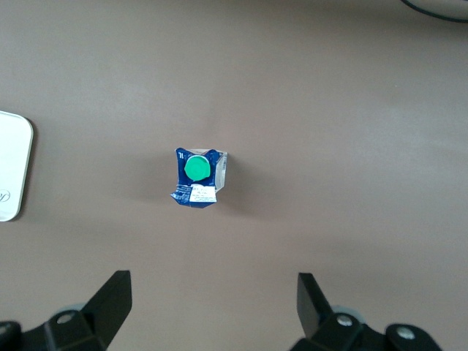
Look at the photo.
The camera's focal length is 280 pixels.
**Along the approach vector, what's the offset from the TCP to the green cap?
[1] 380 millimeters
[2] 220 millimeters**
2

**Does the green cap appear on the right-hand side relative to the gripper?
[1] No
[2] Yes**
1

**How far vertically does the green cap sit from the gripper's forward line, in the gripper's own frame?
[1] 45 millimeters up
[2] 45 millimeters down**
1

